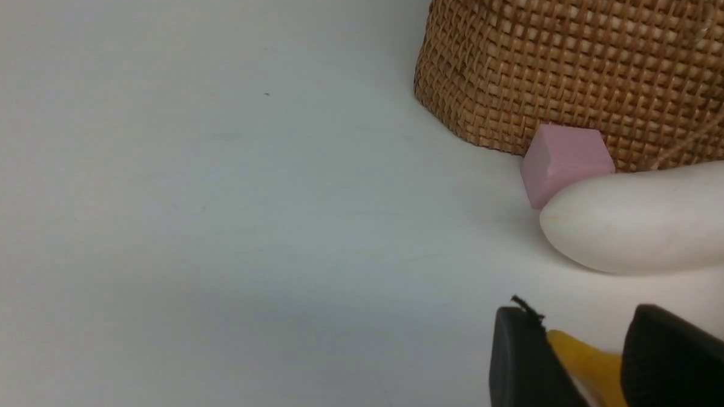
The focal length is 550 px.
Query: If you measured straight from pixel (453, 148) to pixel (210, 237) with a ruler, what would you get?
Result: ~16.1 centimetres
Query: I need to know which of pixel (651, 194) and pixel (396, 214) is farther from the camera.
Result: Pixel (396, 214)
Query: What's the camera's distance to pixel (453, 148)?
Result: ~34.2 centimetres
Query: Estimate the camera's range to pixel (97, 126).
Result: ~30.8 centimetres
Query: Estimate the camera's range to pixel (388, 270).
Result: ~25.9 centimetres
Query: Where along the depth axis is pixel (210, 237), counting from the camera?
Result: ~25.9 centimetres
Query: If I'm looking through this camera, how far away is pixel (66, 108)?
Result: ~31.6 centimetres
Query: How far is pixel (97, 126) located from pixel (388, 270)?
Result: ~18.3 centimetres
